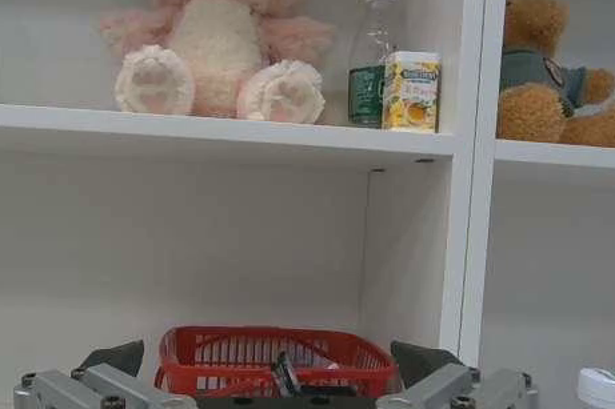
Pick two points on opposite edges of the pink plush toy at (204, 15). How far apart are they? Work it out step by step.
Physical span: about 20.8 cm
Opposite edges: (130, 10), (325, 24)
Span in pixels = sqrt((325 - 130)^2 + (24 - 10)^2) = 196 px
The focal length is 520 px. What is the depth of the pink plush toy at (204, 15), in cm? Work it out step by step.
Depth = focal length * physical span / span in pixels = 520 * 20.8 / 196 = 55.2 cm
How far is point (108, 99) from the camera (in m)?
0.67
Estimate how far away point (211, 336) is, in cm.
67.5
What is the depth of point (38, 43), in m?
0.66
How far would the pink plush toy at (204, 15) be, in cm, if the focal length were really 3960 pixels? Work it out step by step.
Depth = focal length * physical span / span in pixels = 3960 * 20.8 / 196 = 420.2 cm
